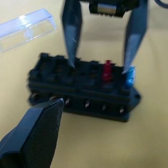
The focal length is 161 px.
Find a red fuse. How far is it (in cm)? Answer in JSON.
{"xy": [108, 69], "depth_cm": 14.1}
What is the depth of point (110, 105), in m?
0.142
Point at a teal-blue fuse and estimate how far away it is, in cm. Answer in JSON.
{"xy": [130, 77], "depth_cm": 14.0}
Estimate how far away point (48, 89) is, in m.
0.145
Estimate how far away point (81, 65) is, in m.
0.152
